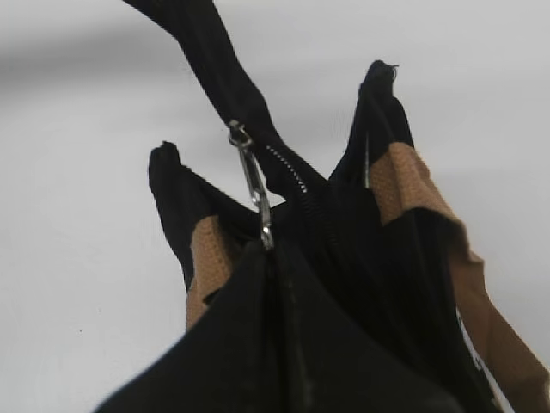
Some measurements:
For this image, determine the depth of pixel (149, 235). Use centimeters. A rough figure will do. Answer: Pixel (149, 235) has a depth from the camera of 35 centimeters.
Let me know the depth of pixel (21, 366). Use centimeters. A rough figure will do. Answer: From the viewpoint of this photo, pixel (21, 366) is 32 centimeters away.
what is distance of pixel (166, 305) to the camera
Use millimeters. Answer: Pixel (166, 305) appears at a camera distance of 328 millimeters.
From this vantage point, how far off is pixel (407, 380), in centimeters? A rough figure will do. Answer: Measured from the camera, pixel (407, 380) is 6 centimeters away.
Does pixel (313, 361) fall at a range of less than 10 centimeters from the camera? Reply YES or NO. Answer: YES
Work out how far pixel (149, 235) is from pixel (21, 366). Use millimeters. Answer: As the crow flies, pixel (149, 235) to pixel (21, 366) is 133 millimeters.
